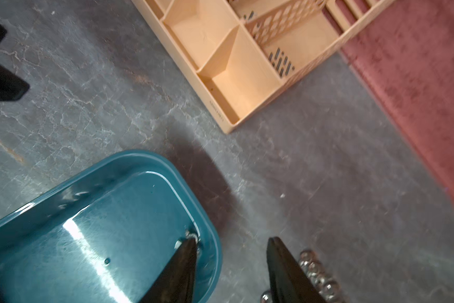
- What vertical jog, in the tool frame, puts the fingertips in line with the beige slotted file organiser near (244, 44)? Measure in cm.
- 9.9 centimeters up
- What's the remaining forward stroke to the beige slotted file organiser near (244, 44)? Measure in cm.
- 18.3 centimeters
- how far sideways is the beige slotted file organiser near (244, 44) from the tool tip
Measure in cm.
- 1.5 centimeters to the right
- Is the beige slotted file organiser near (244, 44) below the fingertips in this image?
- no
